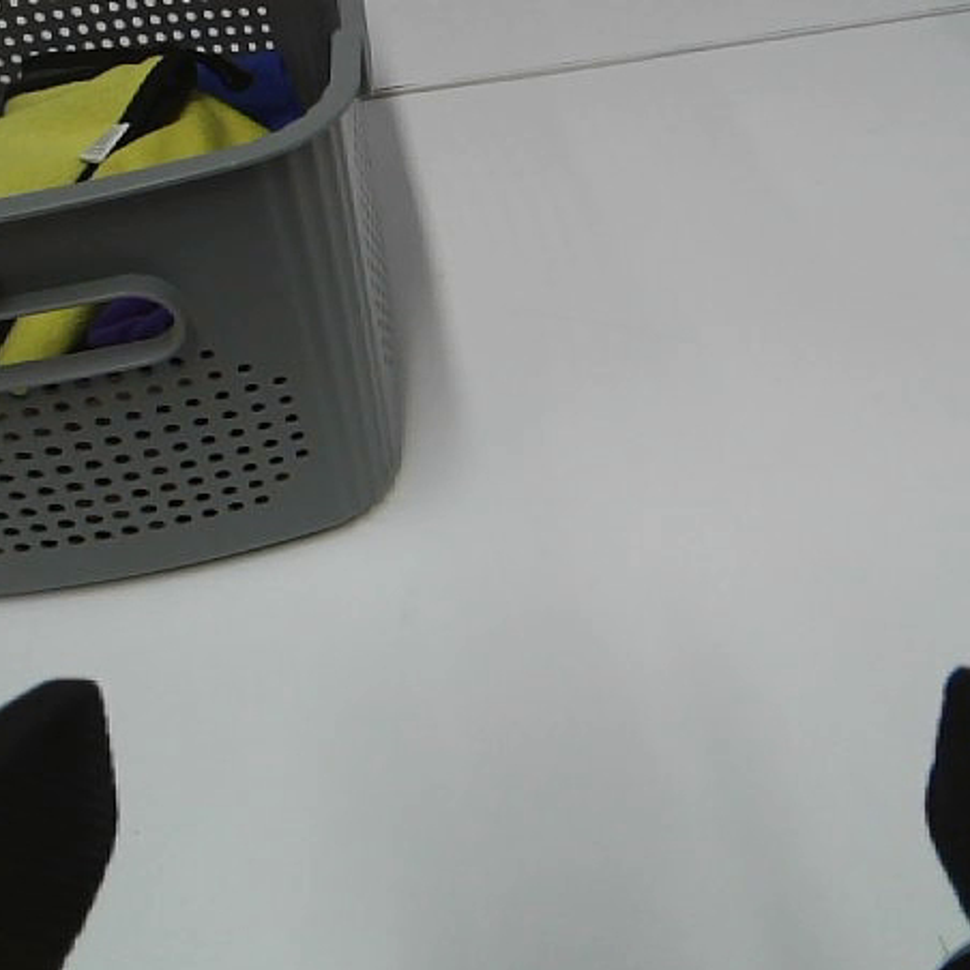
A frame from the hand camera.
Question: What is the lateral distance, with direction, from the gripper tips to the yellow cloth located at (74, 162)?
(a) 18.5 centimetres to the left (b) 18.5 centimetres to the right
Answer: a

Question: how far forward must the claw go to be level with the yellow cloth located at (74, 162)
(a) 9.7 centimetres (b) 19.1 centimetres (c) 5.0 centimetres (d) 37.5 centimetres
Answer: d

